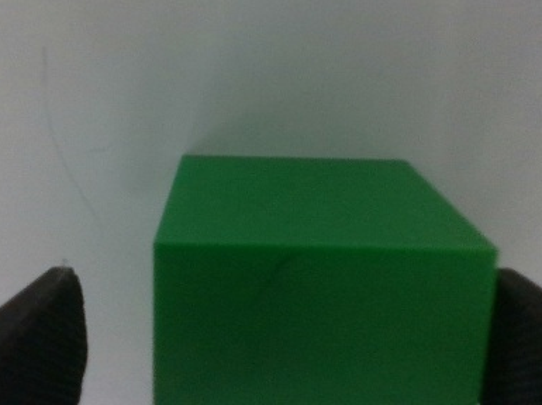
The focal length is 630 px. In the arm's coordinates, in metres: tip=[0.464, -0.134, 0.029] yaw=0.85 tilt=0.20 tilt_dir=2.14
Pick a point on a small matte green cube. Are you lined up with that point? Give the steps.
Small matte green cube: at (321, 279)
Where the gripper would land: (273, 326)
Error right in the picture ≈ 0.005 m
Error up in the picture ≈ 0.017 m
Picture right, in the arm's axes = (cos(yaw), sin(yaw)) = (cos(0.85), sin(0.85)) = (0.660, 0.751)
Picture up, in the arm's axes = (-sin(yaw), cos(yaw)) = (-0.751, 0.660)
Move = error right × picture right + error up × picture up = 0.005 × (0.660, 0.751) + 0.017 × (-0.751, 0.660) = (-0.009, 0.015) m
Goal = tip + move = (0.464, -0.134) + (-0.009, 0.015) = (0.455, -0.119) m
Length of the move = √((-0.009)² + 0.015²) = 0.017 m
Lined up (within 0.02 m)? 0.017 < 0.02, so yes
